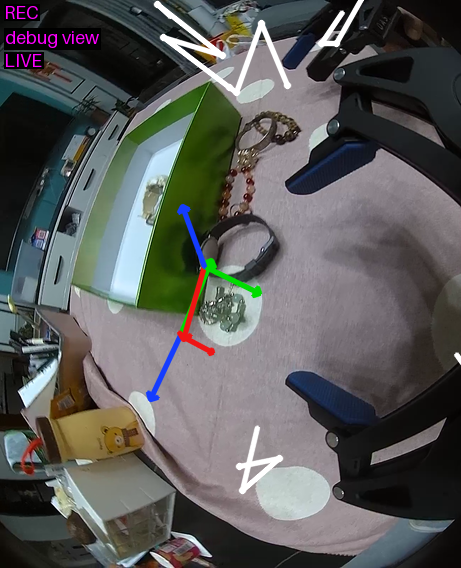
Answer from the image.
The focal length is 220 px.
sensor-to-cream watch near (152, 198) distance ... 28.2 centimeters
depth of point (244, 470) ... 14.6 centimeters
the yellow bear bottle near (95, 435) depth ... 17.8 centimeters
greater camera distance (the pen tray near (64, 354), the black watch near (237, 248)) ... The pen tray
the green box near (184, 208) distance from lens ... 17.9 centimeters
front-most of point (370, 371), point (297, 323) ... Point (370, 371)
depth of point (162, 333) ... 23.5 centimeters
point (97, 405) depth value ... 28.0 centimeters
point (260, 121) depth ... 21.8 centimeters
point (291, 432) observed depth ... 13.6 centimeters
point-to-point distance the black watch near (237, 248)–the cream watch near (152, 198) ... 16.6 centimeters
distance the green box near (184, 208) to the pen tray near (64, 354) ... 33.0 centimeters
